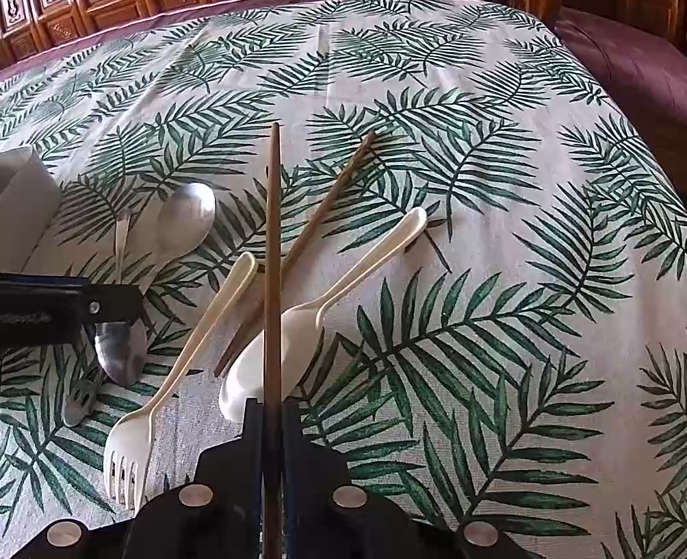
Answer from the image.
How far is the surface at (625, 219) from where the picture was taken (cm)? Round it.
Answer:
about 25 cm
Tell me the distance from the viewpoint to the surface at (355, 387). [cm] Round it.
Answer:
about 19 cm
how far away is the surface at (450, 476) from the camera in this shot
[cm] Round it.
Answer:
about 16 cm
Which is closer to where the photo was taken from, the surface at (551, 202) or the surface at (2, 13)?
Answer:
the surface at (551, 202)
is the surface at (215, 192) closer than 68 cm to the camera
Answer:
yep
